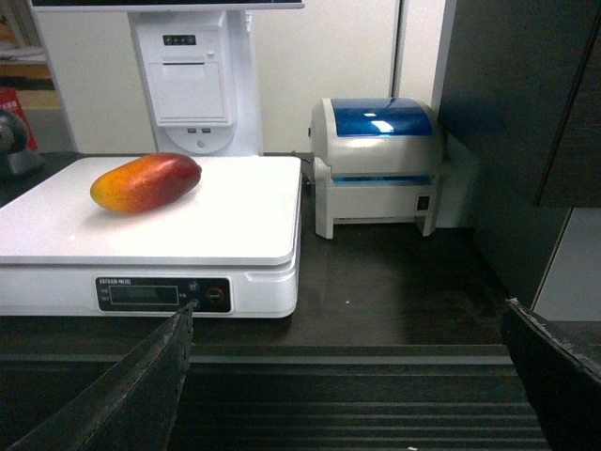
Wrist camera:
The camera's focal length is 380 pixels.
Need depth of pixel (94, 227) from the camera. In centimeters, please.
40.0cm.
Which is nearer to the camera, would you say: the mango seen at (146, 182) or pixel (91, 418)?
Pixel (91, 418).
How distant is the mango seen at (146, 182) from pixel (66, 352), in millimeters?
185mm.
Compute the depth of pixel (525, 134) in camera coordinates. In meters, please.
0.286m.
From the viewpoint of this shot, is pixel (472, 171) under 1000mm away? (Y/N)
Y.
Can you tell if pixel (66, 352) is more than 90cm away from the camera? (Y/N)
N.
